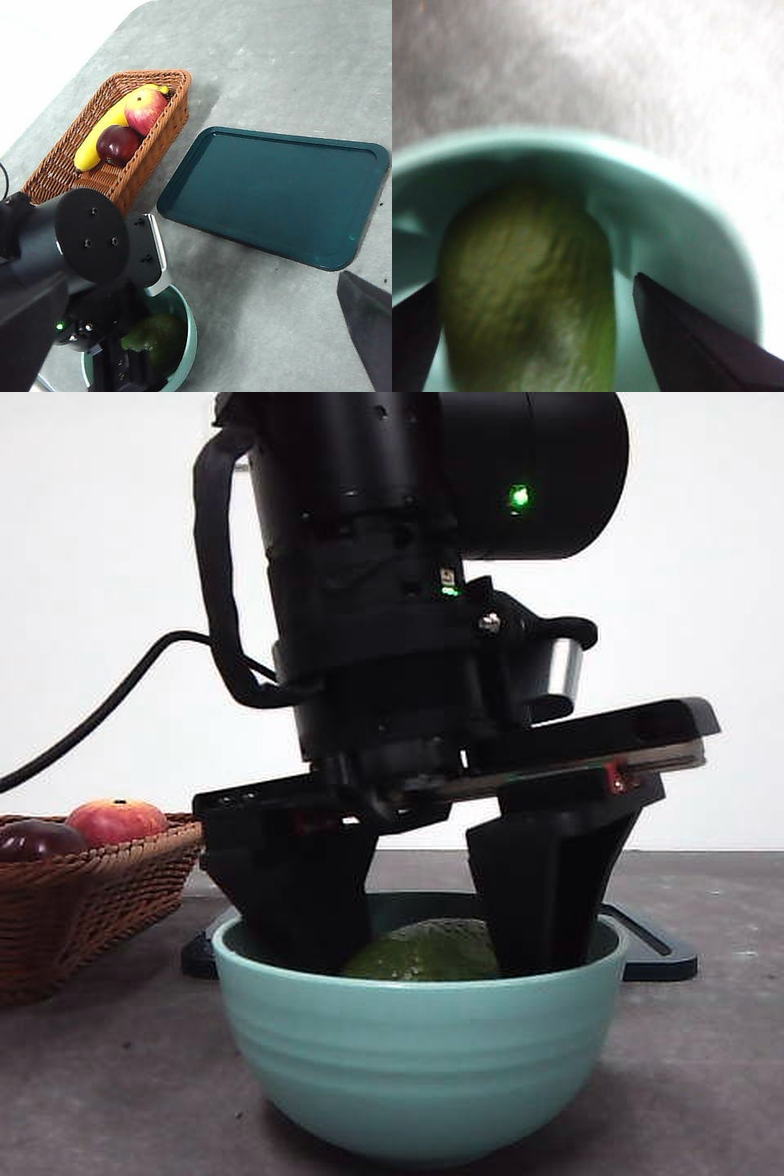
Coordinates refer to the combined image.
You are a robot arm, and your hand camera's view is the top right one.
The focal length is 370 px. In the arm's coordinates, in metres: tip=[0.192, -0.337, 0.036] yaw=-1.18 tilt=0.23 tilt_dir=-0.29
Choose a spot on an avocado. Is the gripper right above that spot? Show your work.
Avocado: pixel (527, 286)
Where the gripper would land: (544, 285)
Error right in the picture ~ -0.009 m
Error up in the picture ~ 0.015 m
Picture right, in the arm's axes = (cos(yaw), sin(yaw)) = (cos(-1.18), sin(-1.18)) = (0.381, -0.925)
Picture up, in the arm's axes = (-sin(yaw), cos(yaw)) = (0.925, 0.381)
Move = error right * picture right + error up * picture up = -0.009 * (0.381, -0.925) + 0.015 * (0.925, 0.381) = (0.010, 0.014) m
Goal = tip + move = (0.192, -0.337) + (0.010, 0.014) = (0.202, -0.323) m
Distance to move = sqrt(0.010**2 + 0.014**2) = 0.017 m
Lined up (within 0.02 m)? 0.017 < 0.02, so yes
